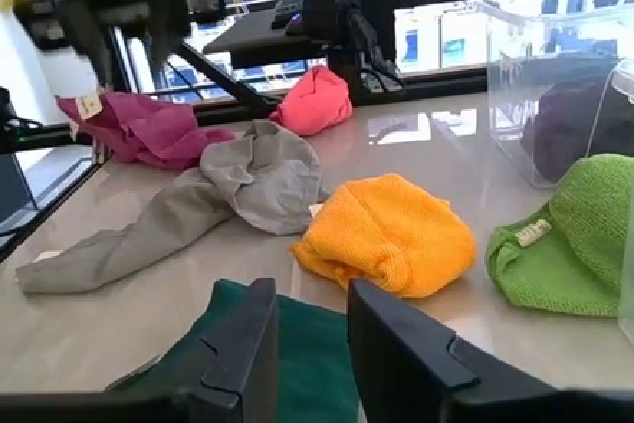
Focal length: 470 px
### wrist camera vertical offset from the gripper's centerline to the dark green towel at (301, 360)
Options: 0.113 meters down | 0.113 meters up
0.113 meters down

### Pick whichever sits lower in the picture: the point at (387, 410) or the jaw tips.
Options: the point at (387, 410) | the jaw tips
the point at (387, 410)

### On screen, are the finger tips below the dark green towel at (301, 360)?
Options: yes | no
no

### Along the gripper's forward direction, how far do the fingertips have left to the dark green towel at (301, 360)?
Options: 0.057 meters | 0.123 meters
0.123 meters

